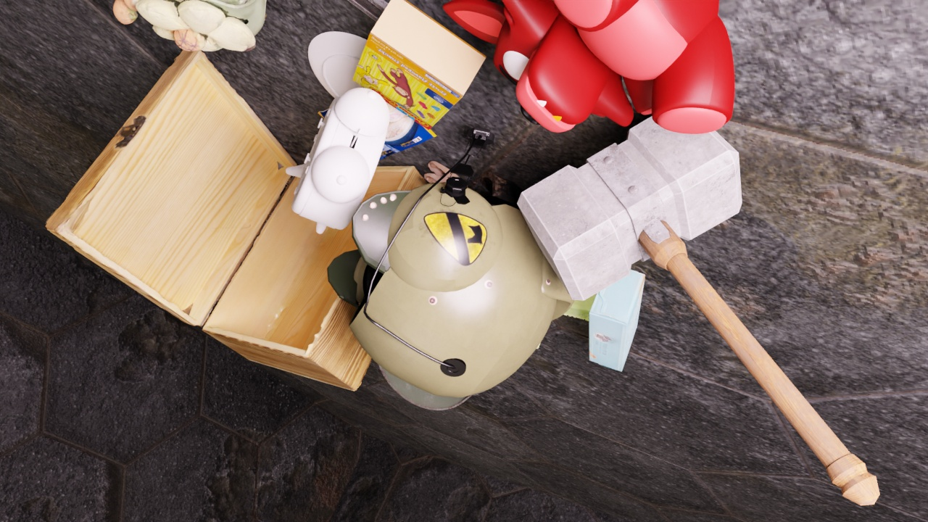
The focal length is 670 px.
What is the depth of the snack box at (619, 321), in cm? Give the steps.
Edge pixels: (632, 270), (602, 365)
Actual size ≈ 13.4 cm
Apparent size = sqrt((632 - 602)^2 + (365 - 270)^2) = 100 px
Depth = focal length * actual size / apparent size = 670 * 13.4 / 100 = 89.8 cm
